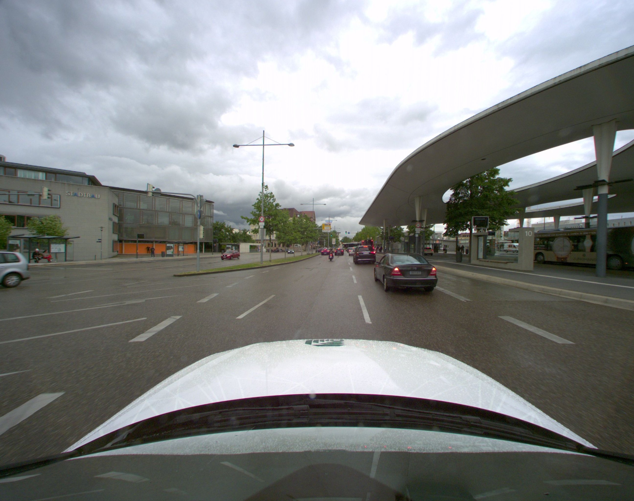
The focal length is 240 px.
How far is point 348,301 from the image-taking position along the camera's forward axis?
23.8 feet

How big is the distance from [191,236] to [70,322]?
6002 cm

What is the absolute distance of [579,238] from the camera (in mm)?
17913

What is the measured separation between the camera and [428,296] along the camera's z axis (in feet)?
24.9

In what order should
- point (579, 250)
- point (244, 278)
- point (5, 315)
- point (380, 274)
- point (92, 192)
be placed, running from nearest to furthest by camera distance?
point (5, 315)
point (380, 274)
point (244, 278)
point (579, 250)
point (92, 192)

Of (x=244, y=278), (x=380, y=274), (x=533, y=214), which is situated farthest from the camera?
(x=533, y=214)

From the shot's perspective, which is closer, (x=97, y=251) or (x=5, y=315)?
(x=5, y=315)

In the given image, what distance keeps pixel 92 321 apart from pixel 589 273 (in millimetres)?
20653

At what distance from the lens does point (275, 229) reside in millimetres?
25558

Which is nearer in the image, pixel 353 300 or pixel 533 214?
pixel 353 300

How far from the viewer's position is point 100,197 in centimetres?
3748

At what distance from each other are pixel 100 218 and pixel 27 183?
28.7 ft

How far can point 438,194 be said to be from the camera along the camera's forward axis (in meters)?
27.5

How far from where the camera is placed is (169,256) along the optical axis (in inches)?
1617

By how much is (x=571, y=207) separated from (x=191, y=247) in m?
73.7

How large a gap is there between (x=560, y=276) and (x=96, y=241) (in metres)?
48.8

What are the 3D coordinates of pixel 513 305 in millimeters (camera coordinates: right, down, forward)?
(5089, 1479, 6285)

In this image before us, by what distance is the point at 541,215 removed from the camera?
3992 centimetres

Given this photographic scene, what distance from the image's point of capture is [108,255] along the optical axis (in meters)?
39.0

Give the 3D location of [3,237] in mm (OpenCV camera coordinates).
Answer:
(-35524, -1288, 26508)

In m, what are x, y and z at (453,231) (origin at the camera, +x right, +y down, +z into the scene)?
(12.18, -1.57, 21.91)

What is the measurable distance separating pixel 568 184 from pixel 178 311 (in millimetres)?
31778

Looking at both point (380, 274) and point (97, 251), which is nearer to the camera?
point (380, 274)
